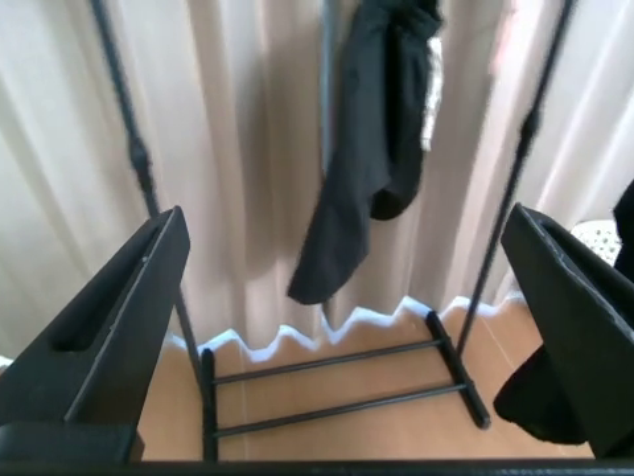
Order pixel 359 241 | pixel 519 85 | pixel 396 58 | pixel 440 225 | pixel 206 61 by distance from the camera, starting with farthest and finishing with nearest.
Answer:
pixel 440 225 → pixel 519 85 → pixel 206 61 → pixel 359 241 → pixel 396 58

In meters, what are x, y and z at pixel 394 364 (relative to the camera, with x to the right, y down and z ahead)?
(0.248, 0.405, 1.398)

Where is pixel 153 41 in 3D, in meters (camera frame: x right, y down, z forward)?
(-0.312, -0.376, 0.827)

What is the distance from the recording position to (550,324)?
6.76 inches

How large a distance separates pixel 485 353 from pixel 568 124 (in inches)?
29.44

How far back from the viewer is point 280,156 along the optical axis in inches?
41.39

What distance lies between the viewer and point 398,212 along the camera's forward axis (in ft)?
3.359

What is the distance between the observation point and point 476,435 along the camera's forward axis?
121.4 cm

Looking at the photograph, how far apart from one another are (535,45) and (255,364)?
1.195 meters

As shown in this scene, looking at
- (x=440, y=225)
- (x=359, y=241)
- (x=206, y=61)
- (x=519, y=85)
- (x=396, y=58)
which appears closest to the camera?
(x=396, y=58)

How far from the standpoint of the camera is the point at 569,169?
1245 mm

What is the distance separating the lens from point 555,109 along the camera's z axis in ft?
3.547

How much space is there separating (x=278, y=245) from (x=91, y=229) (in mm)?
481

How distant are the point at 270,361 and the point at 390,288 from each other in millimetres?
461

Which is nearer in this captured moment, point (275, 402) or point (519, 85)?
point (519, 85)

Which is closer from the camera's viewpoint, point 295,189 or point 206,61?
point 206,61

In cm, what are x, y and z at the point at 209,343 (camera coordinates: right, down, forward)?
(-35.9, 34.9, 144.8)

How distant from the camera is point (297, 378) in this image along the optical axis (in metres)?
1.361

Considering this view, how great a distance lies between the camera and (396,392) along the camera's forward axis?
1322mm

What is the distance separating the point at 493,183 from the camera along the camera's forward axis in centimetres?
127.0

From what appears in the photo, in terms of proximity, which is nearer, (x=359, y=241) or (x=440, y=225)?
(x=359, y=241)

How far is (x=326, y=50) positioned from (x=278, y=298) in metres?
0.761

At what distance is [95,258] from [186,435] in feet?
1.825
